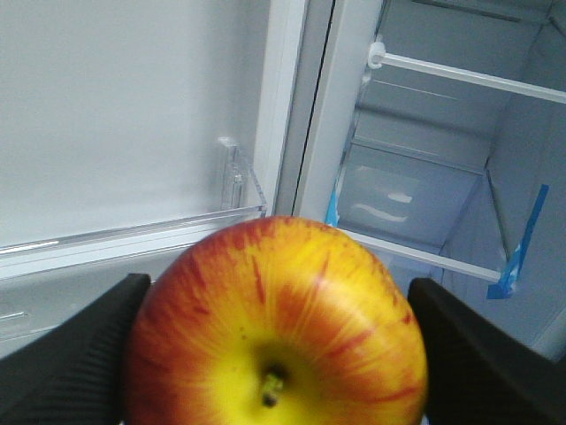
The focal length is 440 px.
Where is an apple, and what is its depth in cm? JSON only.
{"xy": [276, 323], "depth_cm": 8.8}
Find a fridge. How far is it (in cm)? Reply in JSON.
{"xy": [152, 136], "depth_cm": 33.4}
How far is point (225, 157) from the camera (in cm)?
36.3
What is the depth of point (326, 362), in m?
0.09
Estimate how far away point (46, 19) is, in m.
0.26
